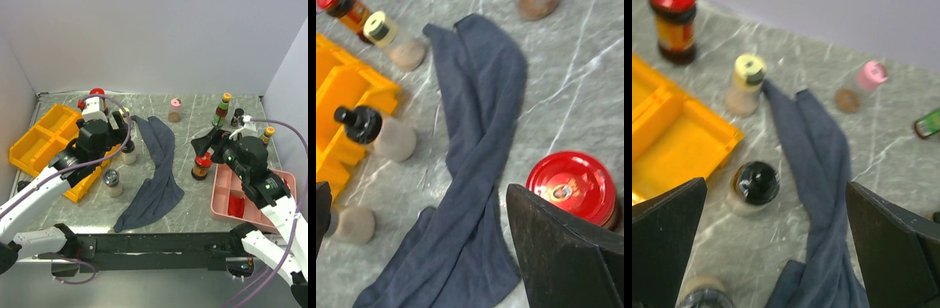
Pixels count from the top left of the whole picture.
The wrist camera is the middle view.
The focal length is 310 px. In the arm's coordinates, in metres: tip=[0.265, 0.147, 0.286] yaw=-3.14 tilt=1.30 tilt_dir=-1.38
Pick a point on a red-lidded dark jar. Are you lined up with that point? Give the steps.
Red-lidded dark jar: pixel (571, 188)
Spot straight below the gripper: (558, 237)
Gap right in the picture: about 0.045 m
Gap up in the picture: about 0.025 m
Picture right, in the arm's axes = (cos(yaw), sin(yaw)) = (cos(-3.14), sin(-3.14)) = (-1.000, -0.002)
Picture up, in the arm's axes = (-sin(yaw), cos(yaw)) = (0.002, -1.000)
Move = gap right * picture right + gap up * picture up = 0.045 * (-1.000, -0.002) + 0.025 * (0.002, -1.000) = (-0.045, -0.025) m
Target = tip + move = (0.265, 0.147) + (-0.045, -0.025) = (0.220, 0.122) m
Distance to move = sqrt((-0.045)^2 + (-0.025)^2) = 0.051 m
Lined up (within 0.02 m)? 0.051 >= 0.02, so no
